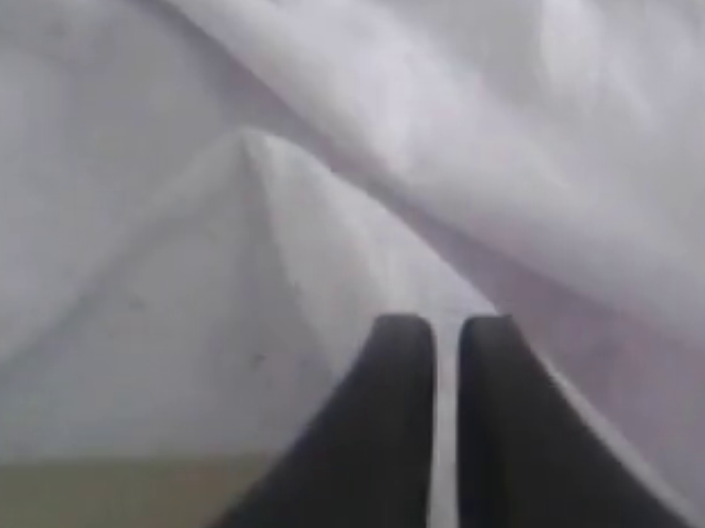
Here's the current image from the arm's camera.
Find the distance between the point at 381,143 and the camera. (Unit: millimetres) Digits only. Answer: 251
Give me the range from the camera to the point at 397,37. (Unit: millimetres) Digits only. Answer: 262
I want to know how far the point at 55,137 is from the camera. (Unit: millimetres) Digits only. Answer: 230
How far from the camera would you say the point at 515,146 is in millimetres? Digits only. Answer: 271
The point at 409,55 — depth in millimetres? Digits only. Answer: 262
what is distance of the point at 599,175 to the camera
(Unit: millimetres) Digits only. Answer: 282
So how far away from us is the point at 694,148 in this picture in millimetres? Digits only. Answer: 293
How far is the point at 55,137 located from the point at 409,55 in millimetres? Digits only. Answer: 83
